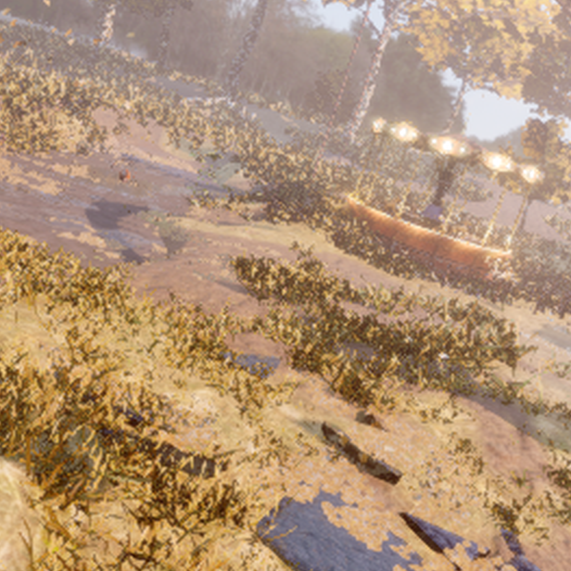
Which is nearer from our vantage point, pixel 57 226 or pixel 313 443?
pixel 313 443

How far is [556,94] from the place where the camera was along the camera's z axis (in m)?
59.8

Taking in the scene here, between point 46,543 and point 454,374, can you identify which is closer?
point 46,543

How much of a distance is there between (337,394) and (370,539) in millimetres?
3459

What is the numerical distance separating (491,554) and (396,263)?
1627 centimetres

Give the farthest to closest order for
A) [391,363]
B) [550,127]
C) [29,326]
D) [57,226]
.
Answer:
1. [550,127]
2. [57,226]
3. [391,363]
4. [29,326]

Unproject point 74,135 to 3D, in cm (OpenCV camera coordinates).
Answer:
(-1055, -756, 3429)

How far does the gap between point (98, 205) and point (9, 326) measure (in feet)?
45.7

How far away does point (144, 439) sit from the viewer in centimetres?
751

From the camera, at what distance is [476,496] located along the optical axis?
9.09 metres

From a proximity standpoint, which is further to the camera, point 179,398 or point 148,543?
point 179,398

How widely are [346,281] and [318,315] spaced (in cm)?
353

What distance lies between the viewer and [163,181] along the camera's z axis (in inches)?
1227

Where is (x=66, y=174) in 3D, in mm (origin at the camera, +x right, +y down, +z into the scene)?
(-7898, -4033, 24723)

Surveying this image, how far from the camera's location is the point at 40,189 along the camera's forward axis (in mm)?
20701

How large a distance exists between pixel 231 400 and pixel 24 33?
231 feet

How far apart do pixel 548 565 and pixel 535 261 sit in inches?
1299

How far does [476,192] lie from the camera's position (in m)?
56.8

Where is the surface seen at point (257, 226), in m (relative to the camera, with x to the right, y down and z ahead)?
(-1.00, -2.11, 24.26)

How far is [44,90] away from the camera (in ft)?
123

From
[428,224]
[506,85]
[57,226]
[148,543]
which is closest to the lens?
[148,543]

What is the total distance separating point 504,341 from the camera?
1613 centimetres

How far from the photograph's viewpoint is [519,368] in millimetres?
16383
